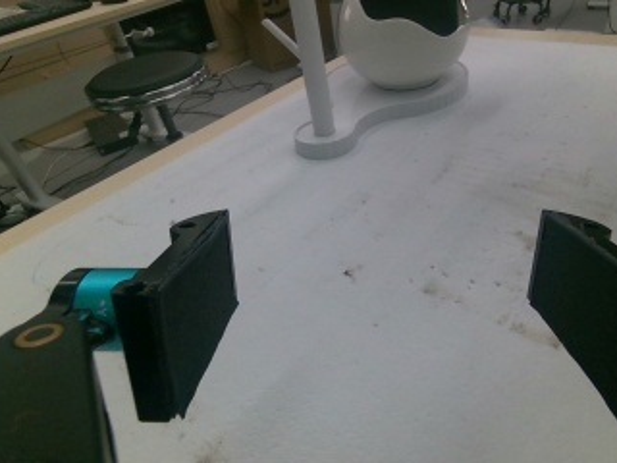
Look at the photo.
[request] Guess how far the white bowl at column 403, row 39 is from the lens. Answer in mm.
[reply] 377 mm from the camera.
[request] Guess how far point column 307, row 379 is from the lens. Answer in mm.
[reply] 206 mm from the camera.
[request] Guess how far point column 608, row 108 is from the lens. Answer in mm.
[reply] 366 mm from the camera.
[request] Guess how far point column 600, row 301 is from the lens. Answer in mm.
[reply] 75 mm from the camera.
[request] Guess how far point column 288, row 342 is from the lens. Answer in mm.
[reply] 226 mm from the camera.
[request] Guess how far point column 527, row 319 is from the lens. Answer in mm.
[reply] 209 mm from the camera.
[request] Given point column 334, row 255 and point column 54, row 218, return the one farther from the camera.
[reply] Point column 54, row 218 is farther.
